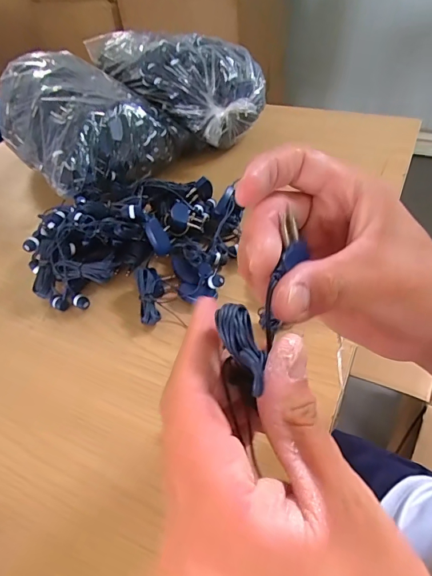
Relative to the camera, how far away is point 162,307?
13.77 inches

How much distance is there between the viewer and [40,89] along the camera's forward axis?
44.4cm

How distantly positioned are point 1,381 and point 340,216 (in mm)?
286

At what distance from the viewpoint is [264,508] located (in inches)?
4.42

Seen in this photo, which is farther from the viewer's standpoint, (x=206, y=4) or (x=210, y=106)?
(x=206, y=4)

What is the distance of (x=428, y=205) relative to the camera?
1.966 metres

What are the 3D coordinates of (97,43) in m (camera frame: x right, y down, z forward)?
(-0.167, -0.344, 0.564)

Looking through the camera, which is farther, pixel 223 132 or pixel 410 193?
pixel 410 193

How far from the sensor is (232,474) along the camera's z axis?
0.117 meters

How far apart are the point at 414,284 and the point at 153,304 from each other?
22.0cm

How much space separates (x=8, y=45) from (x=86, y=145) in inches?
53.09

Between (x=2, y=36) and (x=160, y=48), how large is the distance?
1.293 meters

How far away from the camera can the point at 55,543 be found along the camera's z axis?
0.783 feet

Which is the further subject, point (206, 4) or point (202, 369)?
point (206, 4)

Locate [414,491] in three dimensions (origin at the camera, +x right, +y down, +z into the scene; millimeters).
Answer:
(217, 222, 437)

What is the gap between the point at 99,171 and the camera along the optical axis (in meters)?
0.439

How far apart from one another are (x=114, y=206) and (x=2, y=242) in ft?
0.588

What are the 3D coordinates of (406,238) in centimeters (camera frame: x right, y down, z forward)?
(9.1, -2.4, 19.0)

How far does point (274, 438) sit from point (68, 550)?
179 millimetres

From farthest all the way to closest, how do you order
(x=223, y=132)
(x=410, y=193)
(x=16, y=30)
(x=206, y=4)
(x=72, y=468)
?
(x=410, y=193), (x=16, y=30), (x=206, y=4), (x=223, y=132), (x=72, y=468)

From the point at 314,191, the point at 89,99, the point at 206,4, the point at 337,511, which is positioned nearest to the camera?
the point at 337,511

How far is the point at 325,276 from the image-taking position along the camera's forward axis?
166mm

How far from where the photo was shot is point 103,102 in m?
0.435
